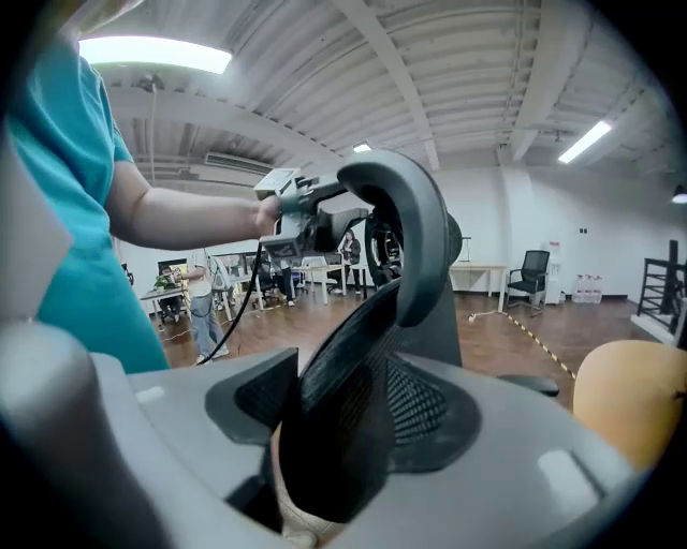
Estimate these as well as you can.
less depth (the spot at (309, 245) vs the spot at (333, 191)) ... the spot at (333, 191)
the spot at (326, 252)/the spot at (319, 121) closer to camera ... the spot at (326, 252)
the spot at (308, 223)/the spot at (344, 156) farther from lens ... the spot at (344, 156)
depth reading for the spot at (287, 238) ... 18.4 centimetres
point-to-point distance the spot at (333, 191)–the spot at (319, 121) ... 266.8 centimetres
